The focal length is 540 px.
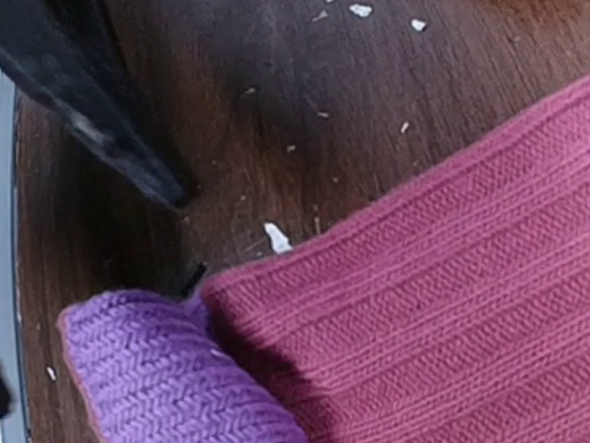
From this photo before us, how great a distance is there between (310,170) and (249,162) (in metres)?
0.016

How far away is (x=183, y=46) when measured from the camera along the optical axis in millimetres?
144

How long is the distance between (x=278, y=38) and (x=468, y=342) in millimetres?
85

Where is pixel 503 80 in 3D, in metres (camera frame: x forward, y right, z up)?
(0.100, 0.041, 0.029)

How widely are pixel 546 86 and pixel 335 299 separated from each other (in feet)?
0.191

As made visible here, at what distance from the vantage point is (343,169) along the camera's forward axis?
0.111 metres

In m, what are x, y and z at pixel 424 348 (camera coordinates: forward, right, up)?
(0.084, 0.021, -0.020)

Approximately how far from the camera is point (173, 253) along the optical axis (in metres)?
0.125

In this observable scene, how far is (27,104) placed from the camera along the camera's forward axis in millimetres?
176

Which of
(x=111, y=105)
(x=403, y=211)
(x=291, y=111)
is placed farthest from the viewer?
(x=291, y=111)

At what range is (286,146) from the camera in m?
0.119

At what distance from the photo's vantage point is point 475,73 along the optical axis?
0.339 feet

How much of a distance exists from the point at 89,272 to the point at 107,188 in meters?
0.024

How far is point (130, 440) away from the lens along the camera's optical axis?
0.076 meters

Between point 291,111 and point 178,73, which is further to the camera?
point 178,73

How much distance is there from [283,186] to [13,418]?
0.110 m

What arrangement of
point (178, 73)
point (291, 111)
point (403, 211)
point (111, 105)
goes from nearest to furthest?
1. point (111, 105)
2. point (403, 211)
3. point (291, 111)
4. point (178, 73)

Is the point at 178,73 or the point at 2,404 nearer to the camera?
the point at 2,404

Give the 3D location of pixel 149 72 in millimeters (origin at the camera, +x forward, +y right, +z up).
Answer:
(147, -41, 43)

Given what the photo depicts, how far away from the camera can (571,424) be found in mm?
71

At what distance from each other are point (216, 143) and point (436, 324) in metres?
0.070

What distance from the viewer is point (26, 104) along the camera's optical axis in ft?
0.581

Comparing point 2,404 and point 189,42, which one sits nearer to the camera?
point 2,404
